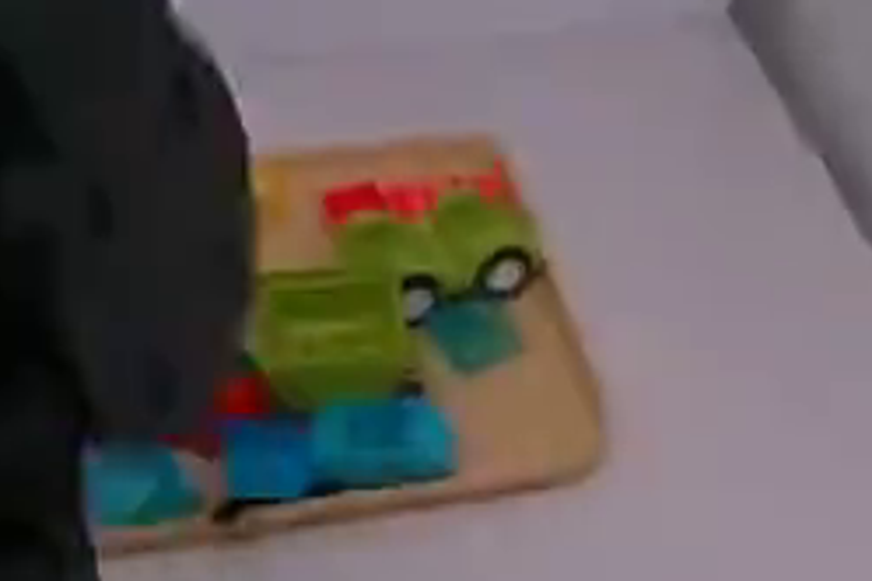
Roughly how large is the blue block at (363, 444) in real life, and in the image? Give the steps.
Physical span ≈ 5.7 cm
Edge pixels: (314, 450), (454, 435)
Apparent span = √((454 − 314)² + (450 − 435)²) = 141 px
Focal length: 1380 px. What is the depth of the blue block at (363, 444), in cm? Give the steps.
Distance = focal length × physical span ÷ apparent span = 1380 × 5.7 ÷ 141 = 55.8 cm
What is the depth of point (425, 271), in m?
0.646
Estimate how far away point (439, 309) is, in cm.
65.0
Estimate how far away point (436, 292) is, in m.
0.650
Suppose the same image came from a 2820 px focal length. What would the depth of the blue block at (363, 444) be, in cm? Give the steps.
Distance = focal length × physical span ÷ apparent span = 2820 × 5.7 ÷ 141 = 114.0 cm
